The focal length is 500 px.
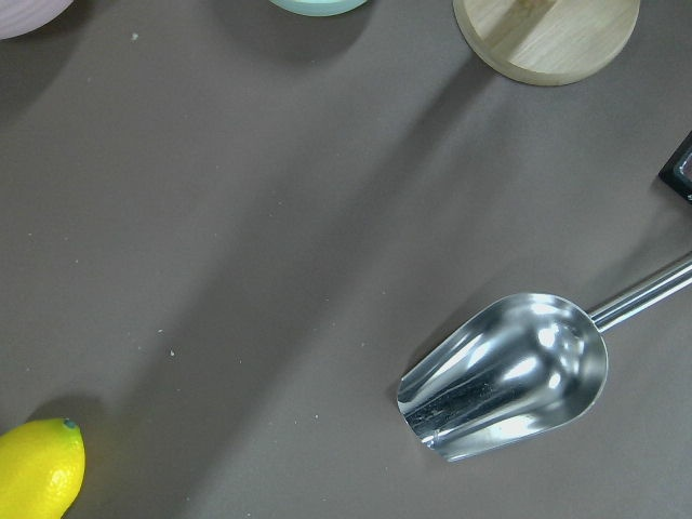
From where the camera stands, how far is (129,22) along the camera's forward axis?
0.390 m

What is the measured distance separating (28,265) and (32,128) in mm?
105

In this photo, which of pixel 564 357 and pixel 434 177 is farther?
pixel 434 177

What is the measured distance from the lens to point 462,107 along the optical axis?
392mm

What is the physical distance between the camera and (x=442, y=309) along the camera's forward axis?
382 millimetres

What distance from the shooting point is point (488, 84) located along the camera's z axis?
1.293ft

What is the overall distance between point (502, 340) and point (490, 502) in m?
0.124

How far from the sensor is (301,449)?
371mm

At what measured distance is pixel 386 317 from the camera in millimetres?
380

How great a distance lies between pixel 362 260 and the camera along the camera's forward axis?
1.254 feet

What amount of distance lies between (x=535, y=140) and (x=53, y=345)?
15.72 inches

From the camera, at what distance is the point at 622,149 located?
0.393 metres

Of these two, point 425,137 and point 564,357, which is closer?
point 564,357

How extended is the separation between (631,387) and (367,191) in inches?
9.92

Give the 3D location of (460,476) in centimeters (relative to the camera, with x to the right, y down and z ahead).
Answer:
(8.4, 16.3, 37.3)

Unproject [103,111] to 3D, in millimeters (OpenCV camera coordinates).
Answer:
(-188, -112, 384)

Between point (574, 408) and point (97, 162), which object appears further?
point (97, 162)

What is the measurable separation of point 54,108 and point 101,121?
0.037 m

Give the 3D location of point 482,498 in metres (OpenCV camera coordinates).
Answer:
(0.101, 0.180, 0.372)

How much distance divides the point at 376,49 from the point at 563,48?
14.5 cm

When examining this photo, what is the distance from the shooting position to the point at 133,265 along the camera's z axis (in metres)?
0.377
